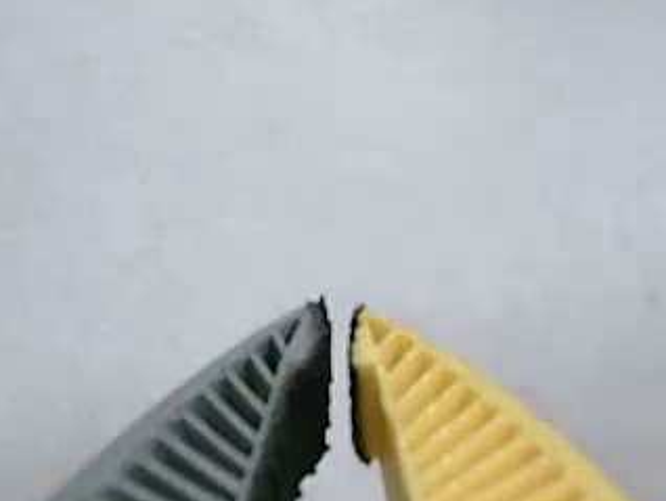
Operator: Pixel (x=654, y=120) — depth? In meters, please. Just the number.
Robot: 0.312
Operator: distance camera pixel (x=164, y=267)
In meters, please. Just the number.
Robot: 0.306
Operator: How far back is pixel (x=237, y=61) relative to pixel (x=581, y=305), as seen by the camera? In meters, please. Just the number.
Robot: 0.103
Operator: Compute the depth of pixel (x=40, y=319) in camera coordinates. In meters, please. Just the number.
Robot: 0.301
